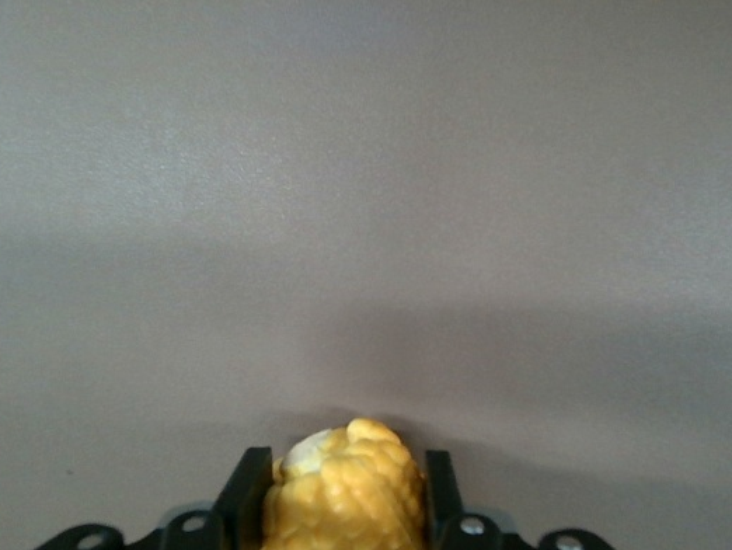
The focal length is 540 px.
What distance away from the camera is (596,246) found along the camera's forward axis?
0.540ft

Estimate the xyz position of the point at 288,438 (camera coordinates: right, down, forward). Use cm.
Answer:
(-2.5, 5.3, 17.6)

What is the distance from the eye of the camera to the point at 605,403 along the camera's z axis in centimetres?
16.6

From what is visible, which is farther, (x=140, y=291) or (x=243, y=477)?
(x=140, y=291)

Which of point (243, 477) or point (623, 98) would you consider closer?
point (243, 477)

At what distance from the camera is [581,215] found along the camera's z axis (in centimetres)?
16.5

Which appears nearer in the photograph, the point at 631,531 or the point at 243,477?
the point at 243,477

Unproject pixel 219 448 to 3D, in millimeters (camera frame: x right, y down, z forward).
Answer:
(-48, 57, 178)

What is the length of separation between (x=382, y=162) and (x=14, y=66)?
124 millimetres

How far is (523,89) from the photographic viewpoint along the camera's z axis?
165mm

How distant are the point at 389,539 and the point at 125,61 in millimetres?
164

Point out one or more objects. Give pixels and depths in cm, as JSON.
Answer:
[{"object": "stubby yellow-orange corn cob", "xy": [344, 522], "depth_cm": 13.4}, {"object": "brown table covering", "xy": [383, 197], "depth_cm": 17.1}]

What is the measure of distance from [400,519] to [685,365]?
10.0cm

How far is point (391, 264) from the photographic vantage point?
0.171 metres

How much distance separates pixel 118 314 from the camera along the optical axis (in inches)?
7.09

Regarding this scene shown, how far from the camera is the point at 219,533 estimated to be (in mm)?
114

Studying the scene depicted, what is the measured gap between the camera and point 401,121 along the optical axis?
0.169 metres

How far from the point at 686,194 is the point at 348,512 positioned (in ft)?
0.444
